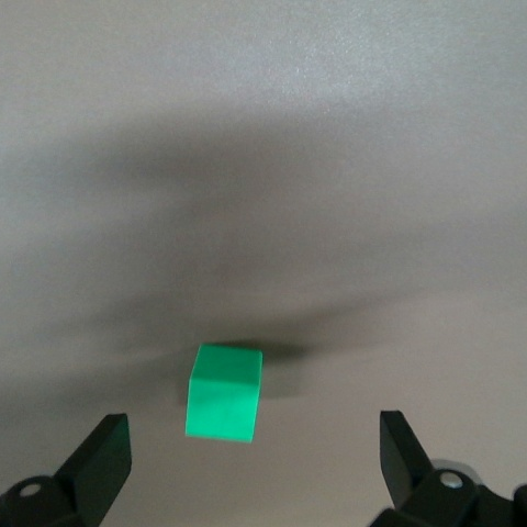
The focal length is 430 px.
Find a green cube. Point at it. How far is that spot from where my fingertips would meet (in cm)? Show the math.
Where the fingertips would meet: at (255, 419), depth ≈ 16.4 cm
Green cube: at (226, 378), depth ≈ 22.6 cm
Forward = object depth − fingertip depth = 22.6 − 16.4 = 6.2 cm
Right of the fingertips ≈ -2.0 cm
Down from the fingertips ≈ 0.0 cm
Total distance = √(forward² + right² + down²) = √(6.2² + (-2.0)² + 0.0²) = 6.5 cm
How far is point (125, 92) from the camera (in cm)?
19.9
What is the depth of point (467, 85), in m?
0.201
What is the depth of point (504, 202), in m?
0.222
